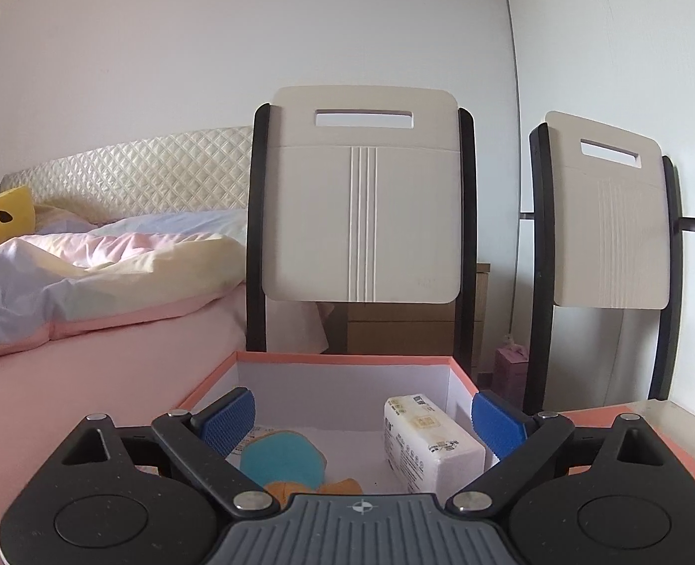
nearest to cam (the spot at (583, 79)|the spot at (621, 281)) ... spot at (621, 281)
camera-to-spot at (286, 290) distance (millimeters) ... 523
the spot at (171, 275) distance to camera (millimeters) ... 445
